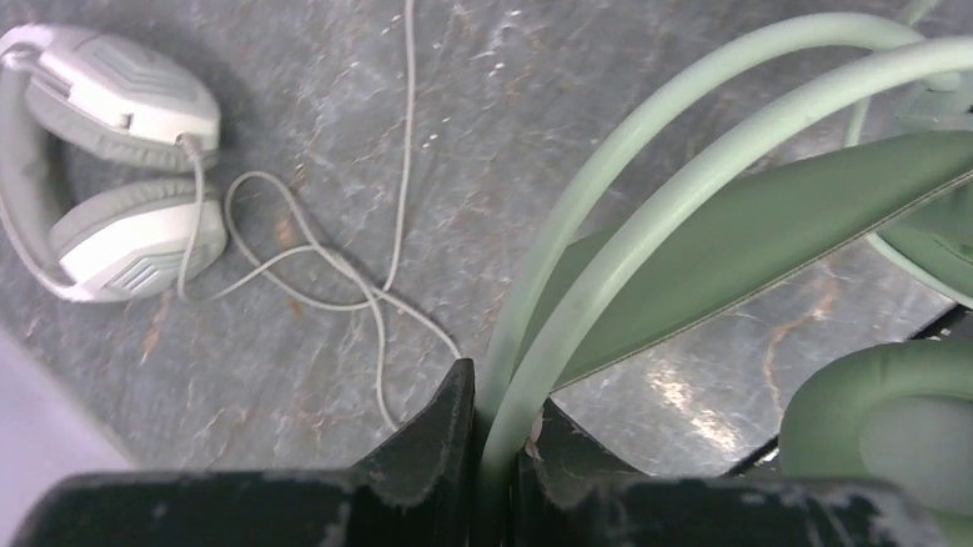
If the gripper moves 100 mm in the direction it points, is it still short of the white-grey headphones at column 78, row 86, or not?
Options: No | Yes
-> Yes
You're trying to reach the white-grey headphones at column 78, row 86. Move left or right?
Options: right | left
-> left
